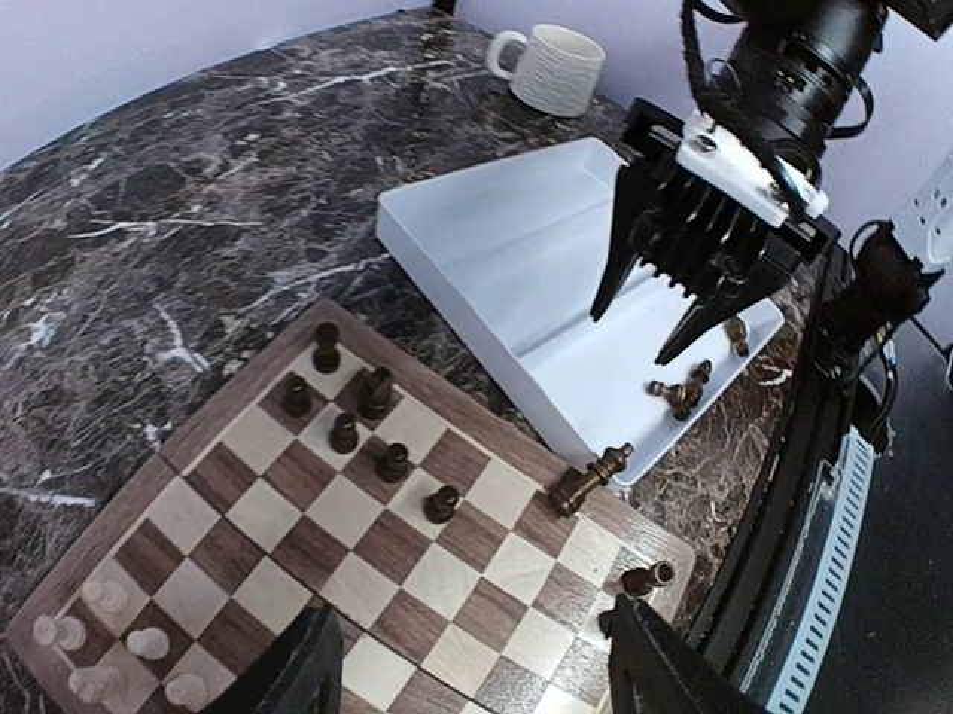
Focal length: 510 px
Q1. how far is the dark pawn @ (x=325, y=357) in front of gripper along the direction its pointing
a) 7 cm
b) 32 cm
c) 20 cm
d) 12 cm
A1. c

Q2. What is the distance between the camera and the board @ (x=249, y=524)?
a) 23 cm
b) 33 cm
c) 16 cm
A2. a

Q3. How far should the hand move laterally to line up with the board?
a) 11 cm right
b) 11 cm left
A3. b

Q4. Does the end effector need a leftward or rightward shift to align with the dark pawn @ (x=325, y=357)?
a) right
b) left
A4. b

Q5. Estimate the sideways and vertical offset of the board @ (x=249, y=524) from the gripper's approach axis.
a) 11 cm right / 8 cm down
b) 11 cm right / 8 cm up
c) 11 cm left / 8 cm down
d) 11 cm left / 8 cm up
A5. c

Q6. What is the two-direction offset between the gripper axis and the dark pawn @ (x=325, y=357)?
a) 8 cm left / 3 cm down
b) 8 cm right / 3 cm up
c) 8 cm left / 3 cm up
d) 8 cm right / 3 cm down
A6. a

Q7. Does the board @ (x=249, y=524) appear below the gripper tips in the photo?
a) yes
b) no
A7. b

